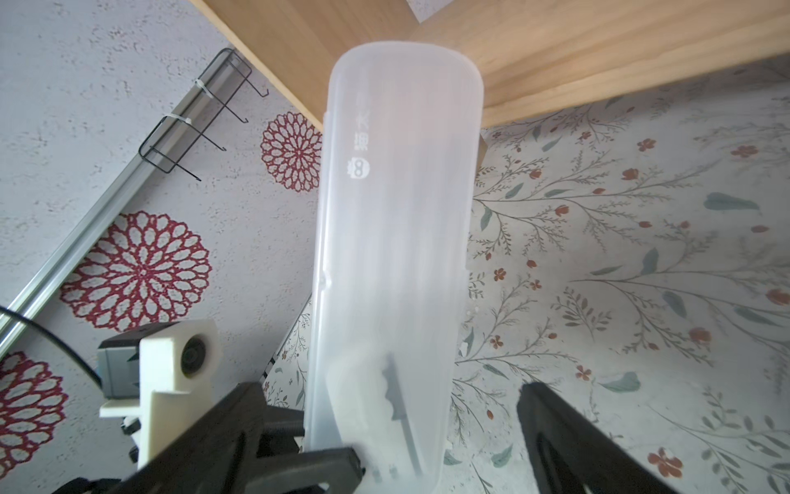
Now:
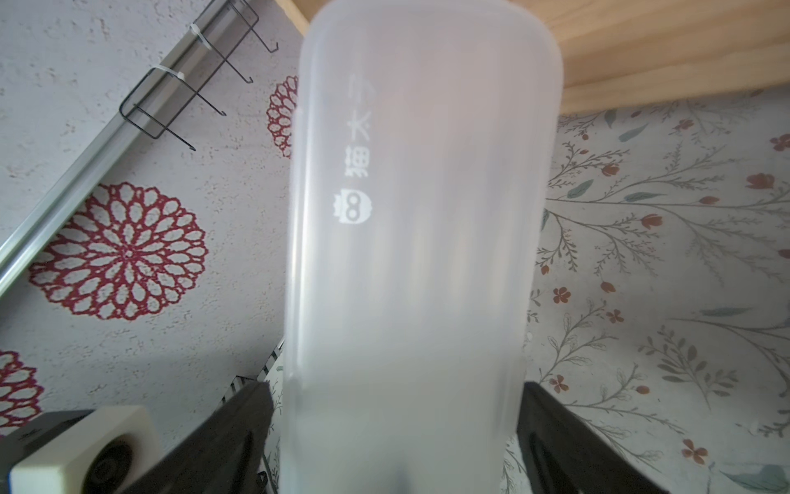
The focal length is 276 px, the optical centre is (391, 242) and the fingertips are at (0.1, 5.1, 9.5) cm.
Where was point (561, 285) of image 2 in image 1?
[500, 266]
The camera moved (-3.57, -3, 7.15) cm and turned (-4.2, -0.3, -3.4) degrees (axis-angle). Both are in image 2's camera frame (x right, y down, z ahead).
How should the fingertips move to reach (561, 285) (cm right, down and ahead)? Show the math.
Match in image 1: (500, 266)
Lens distortion: small
With the camera's turn undone = (500, 266) rotated by (4.2, 0.3, 3.4) degrees = (500, 252)
Disparity in x = 500 - 561 = -61 px
Pixels from centre = 500 - 391 = 109 px
Depth = (focal length × move right - pixels from centre × move ahead) / disparity = (276 × (-3.57) - 109 × 7.15) / (-61) = (-985.32 - 779.35) / (-61) = -1764.67 / (-61) = 28.9 cm
Right of the camera ≈ 17.8 cm
Down from the camera ≈ 4.2 cm
Offset = (right, down, depth) - fingertips = (17.8, 4.2, 28.9) - (0.1, 5.1, 9.5) = (17.7, -0.9, 19.4) cm
Between the fingers? no
